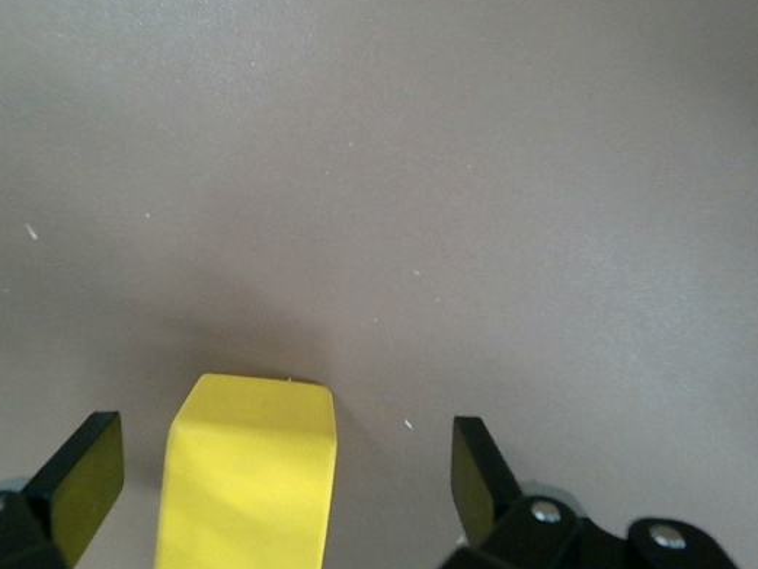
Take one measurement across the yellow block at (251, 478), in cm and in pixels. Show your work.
Physical size ~ 4.7 cm
Opposite edges: (165, 470), (332, 486)
Size in the image = sqrt((332 - 165)**2 + (486 - 470)**2) = 168 px
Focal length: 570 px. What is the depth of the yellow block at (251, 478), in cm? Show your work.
Distance from the camera = focal length * physical size / size in the image = 570 * 4.7 / 168 = 15.9 cm
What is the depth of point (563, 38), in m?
0.21
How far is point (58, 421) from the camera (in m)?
0.21
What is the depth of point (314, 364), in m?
0.21
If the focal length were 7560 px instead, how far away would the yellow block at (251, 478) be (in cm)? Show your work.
Distance from the camera = focal length * physical size / size in the image = 7560 * 4.7 / 168 = 211.5 cm
